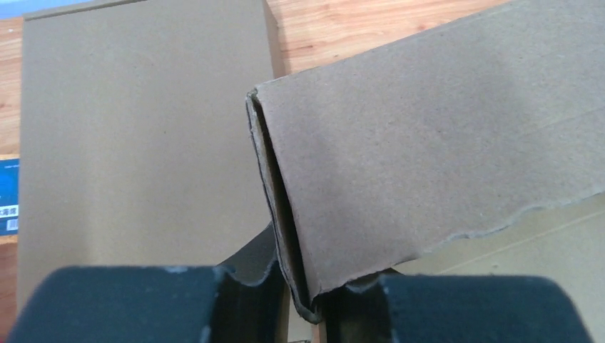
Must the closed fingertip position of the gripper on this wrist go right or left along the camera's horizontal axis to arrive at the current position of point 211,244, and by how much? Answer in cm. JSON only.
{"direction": "left", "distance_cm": 5.9}

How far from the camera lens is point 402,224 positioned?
8.9 centimetres

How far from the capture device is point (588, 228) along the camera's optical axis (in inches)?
9.38

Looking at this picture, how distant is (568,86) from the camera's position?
0.353 feet

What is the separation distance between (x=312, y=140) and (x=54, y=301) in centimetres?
7.5

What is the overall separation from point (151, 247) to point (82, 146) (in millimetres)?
87

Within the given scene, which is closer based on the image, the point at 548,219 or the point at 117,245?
the point at 117,245

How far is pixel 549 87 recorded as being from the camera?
0.107 meters

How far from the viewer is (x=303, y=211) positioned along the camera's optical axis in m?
0.089

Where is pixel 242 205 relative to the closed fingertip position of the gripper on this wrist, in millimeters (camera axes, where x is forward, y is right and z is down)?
(46, -40, 2)

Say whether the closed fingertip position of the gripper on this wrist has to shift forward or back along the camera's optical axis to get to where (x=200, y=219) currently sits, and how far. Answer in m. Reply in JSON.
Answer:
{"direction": "forward", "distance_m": 0.046}

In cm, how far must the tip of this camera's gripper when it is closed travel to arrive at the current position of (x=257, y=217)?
5.4

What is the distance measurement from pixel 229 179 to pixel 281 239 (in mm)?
120

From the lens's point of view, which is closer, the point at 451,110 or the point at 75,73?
the point at 451,110

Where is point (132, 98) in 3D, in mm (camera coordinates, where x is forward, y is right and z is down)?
(215, -123, -53)

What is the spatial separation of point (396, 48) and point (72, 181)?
21.7 cm

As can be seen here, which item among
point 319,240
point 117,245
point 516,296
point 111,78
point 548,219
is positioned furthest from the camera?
point 548,219

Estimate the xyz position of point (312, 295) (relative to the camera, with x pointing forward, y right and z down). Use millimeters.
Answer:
(82, 1, 32)

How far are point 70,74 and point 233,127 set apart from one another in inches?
5.07

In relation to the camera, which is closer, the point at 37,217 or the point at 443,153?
the point at 443,153

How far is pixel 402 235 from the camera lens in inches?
3.48

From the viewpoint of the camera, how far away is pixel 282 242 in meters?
0.088

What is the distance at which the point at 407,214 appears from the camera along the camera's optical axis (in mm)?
91

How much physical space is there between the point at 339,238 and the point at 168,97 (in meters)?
0.181

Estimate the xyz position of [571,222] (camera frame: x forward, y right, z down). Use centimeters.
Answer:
(23.9, 20.7, 3.8)

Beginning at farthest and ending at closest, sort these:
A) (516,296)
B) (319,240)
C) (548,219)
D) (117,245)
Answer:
(548,219) → (117,245) → (319,240) → (516,296)

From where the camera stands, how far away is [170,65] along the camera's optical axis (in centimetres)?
21.8
